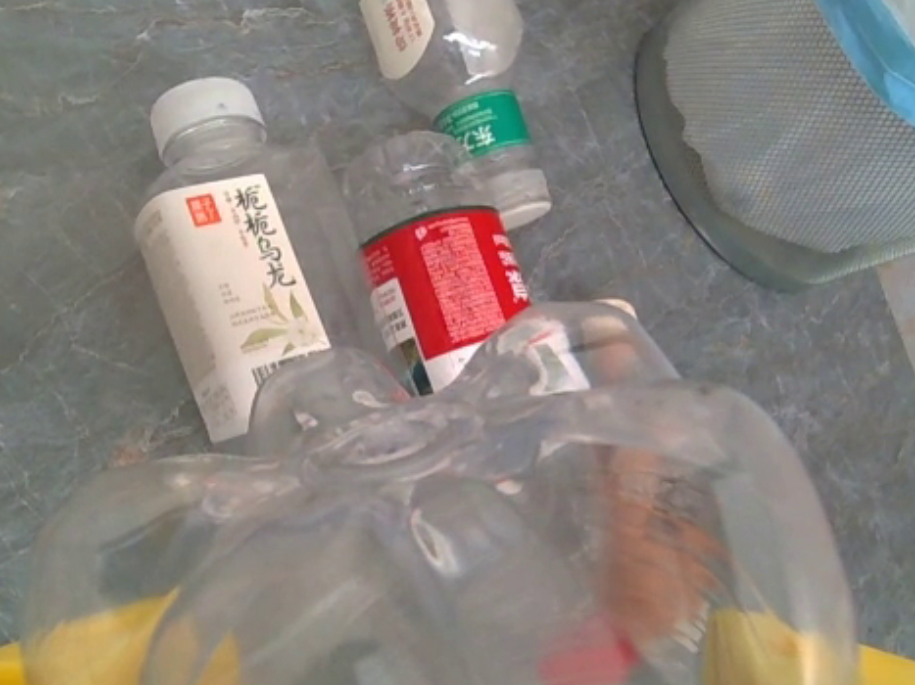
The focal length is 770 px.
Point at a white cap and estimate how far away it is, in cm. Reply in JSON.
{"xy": [208, 98], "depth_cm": 27.6}
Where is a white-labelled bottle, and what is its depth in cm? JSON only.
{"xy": [247, 245], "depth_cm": 26.0}
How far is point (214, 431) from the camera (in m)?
0.268
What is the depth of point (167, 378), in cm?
28.2
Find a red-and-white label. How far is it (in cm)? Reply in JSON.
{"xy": [447, 280], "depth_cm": 29.3}
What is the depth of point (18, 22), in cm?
29.0
